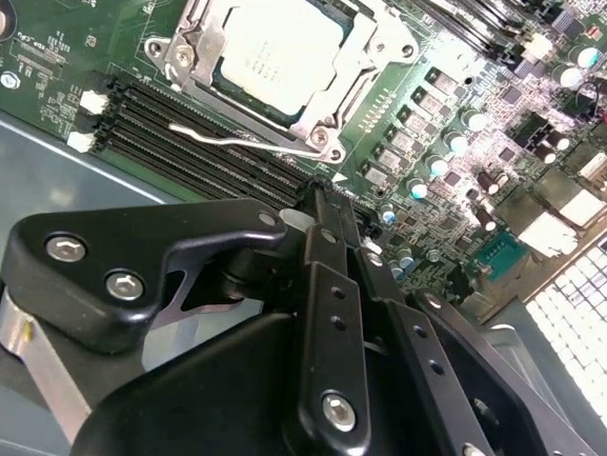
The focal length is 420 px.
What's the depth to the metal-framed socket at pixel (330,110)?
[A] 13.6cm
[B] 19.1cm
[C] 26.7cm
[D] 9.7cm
B

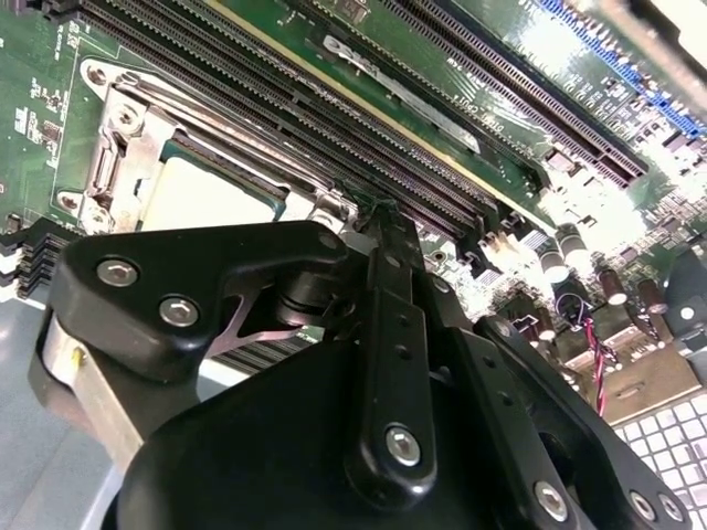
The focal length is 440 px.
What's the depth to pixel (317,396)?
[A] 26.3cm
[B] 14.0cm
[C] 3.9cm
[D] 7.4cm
D

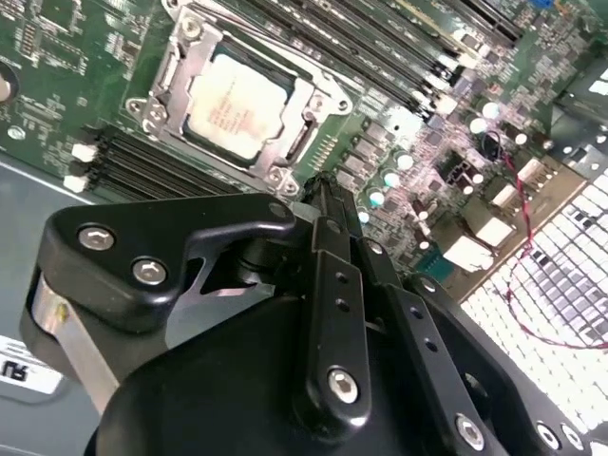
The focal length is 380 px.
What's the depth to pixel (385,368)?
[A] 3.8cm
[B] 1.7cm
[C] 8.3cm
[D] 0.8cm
C

